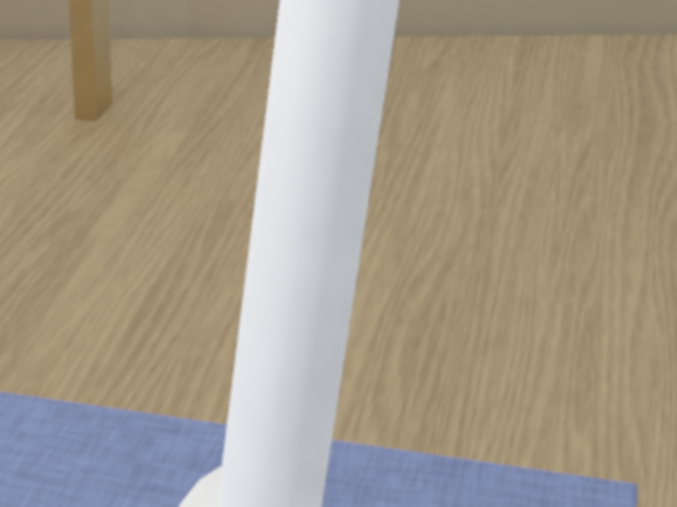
Question: Depth reading at the spot at pixel (329, 78)?
Answer: 498 mm

Question: Camera-to-spot at pixel (238, 244) range?
Answer: 2951 mm

Question: Can you estimate how far the spot at pixel (298, 132) is from the spot at pixel (339, 125)?
Answer: 14 mm

Question: Work out how far the spot at pixel (453, 361) is from the camera's viewpoint.
Answer: 2593 mm

